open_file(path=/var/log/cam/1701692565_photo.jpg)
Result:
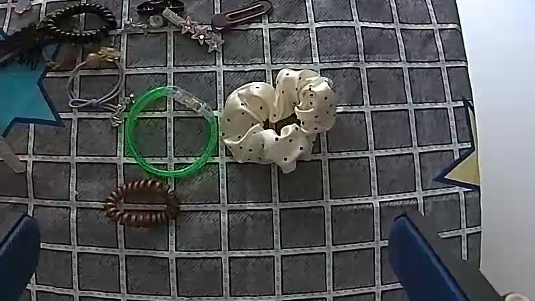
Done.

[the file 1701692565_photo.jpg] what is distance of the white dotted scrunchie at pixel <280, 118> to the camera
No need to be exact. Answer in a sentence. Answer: The white dotted scrunchie at pixel <280, 118> lies at roughly 33cm from the camera.
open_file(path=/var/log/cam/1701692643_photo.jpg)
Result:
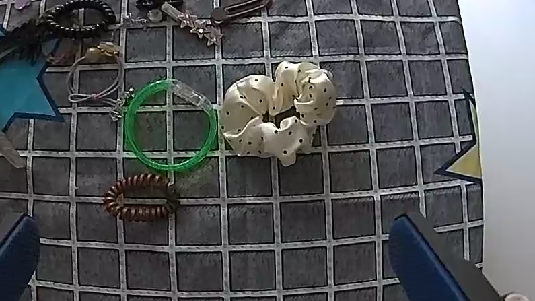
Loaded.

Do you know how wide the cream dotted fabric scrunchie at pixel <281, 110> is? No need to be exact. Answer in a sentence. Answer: Width-wise, the cream dotted fabric scrunchie at pixel <281, 110> comes in at 9cm.
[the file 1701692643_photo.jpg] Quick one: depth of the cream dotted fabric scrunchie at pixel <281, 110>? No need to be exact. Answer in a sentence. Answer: The camera's distance to the cream dotted fabric scrunchie at pixel <281, 110> comes out to 33cm.
